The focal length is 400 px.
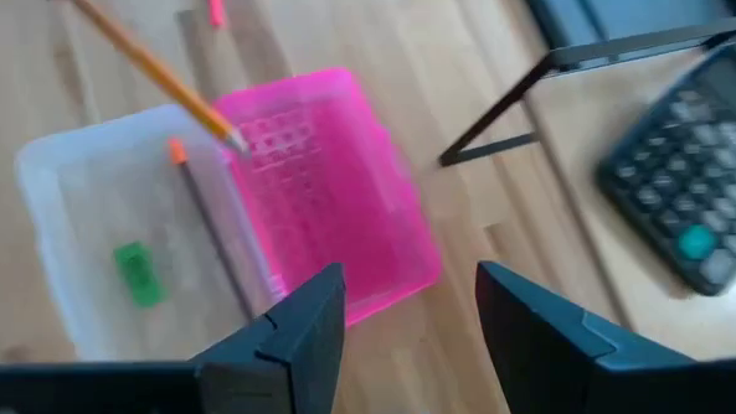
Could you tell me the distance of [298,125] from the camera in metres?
0.38

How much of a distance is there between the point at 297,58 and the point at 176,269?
0.23 meters

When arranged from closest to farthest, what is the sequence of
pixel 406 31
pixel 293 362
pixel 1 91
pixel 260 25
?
pixel 293 362 → pixel 1 91 → pixel 260 25 → pixel 406 31

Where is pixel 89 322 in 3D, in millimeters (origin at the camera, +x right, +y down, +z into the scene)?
(-208, 87, 300)

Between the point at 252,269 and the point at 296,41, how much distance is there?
0.24 metres

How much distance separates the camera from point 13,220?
12.08 inches

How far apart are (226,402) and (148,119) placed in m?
0.33

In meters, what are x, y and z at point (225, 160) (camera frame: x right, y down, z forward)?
(-0.116, -0.038, 0.328)

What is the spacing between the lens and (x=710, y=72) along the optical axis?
27.9cm

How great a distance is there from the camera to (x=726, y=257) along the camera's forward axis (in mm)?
256

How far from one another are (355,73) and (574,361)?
1.298ft

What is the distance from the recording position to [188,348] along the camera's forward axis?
12.20 inches

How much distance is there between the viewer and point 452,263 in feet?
1.27

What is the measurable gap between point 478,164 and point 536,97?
0.15 m

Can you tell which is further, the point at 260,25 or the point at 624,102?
the point at 260,25

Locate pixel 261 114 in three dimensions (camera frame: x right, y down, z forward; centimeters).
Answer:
(-9.9, -8.6, 37.5)

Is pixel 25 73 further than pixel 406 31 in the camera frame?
No

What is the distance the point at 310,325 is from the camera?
69 mm

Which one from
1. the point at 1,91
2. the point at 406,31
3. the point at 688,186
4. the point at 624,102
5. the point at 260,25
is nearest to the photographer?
the point at 688,186

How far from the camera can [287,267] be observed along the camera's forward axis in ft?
1.13

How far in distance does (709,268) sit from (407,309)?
0.733ft

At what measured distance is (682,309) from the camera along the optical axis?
0.26 meters
